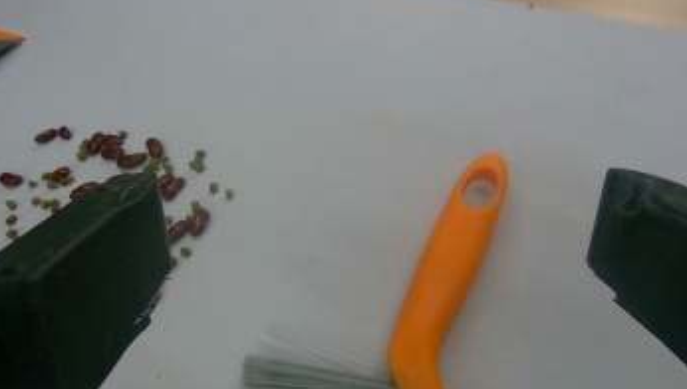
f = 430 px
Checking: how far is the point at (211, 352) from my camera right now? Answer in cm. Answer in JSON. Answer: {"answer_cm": 18.9}
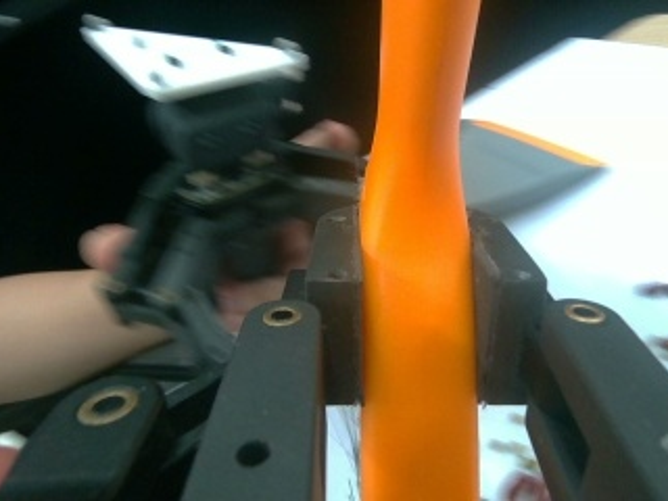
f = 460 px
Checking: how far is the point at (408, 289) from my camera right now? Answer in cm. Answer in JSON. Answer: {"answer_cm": 7.8}
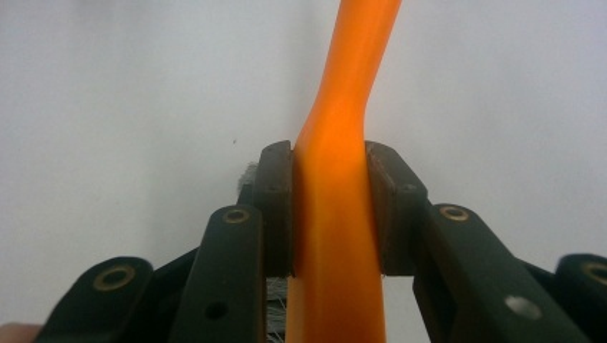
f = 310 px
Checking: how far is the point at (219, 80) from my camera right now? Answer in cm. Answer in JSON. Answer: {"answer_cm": 17.1}
